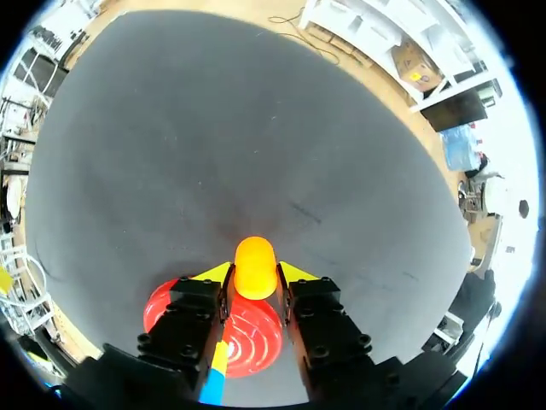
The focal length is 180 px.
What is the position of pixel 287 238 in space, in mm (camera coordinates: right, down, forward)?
(25, 38, 172)

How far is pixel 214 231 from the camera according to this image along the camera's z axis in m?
0.166

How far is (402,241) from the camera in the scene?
0.605ft

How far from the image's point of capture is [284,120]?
0.164 metres

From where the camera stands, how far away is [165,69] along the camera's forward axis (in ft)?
0.492

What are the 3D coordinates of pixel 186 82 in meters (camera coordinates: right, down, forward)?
(-0.082, -0.127, 0.154)

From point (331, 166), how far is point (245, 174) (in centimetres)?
8.6

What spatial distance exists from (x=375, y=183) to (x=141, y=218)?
260 mm

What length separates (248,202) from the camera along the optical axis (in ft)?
0.547

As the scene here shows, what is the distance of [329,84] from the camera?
165mm

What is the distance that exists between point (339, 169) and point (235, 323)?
0.189 m

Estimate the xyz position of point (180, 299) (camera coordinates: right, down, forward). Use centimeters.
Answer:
(-4.0, 5.0, 7.3)

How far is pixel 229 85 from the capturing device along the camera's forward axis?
158 mm

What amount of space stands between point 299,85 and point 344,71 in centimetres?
7.3

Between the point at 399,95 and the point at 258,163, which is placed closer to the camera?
the point at 258,163

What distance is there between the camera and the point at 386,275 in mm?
185

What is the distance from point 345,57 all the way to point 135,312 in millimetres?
1597

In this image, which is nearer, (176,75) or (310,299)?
(310,299)

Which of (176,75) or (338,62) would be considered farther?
(338,62)

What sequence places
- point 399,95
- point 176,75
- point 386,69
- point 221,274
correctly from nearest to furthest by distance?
1. point 221,274
2. point 176,75
3. point 386,69
4. point 399,95

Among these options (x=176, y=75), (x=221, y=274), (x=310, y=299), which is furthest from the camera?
(x=176, y=75)

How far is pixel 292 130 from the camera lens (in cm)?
16.5

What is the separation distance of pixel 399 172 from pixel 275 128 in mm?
165
